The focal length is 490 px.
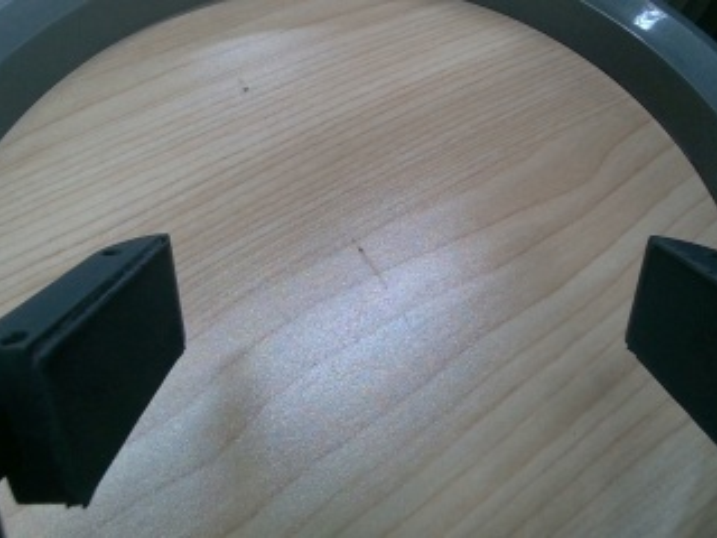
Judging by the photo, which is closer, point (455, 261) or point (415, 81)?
point (455, 261)

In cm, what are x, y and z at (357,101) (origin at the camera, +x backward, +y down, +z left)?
(-16.1, -5.5, 0.0)

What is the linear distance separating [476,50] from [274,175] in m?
0.087

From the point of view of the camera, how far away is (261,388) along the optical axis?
0.121 m

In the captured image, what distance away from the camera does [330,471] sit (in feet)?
0.372

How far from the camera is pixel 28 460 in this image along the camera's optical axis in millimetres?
63

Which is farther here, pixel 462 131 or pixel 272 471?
pixel 462 131

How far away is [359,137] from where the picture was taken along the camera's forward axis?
6.08 inches

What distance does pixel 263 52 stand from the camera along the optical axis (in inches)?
6.67

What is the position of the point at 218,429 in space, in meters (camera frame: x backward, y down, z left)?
(-0.117, 0.038, 0.033)

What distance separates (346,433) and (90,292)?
0.068 meters

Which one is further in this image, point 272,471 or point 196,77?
point 196,77

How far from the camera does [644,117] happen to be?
159 mm

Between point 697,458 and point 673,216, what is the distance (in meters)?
0.070

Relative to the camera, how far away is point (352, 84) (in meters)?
0.164

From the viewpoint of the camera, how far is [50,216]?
141 millimetres

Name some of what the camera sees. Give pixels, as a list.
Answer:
- grey ring [688,124]

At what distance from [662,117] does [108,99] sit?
0.182 metres
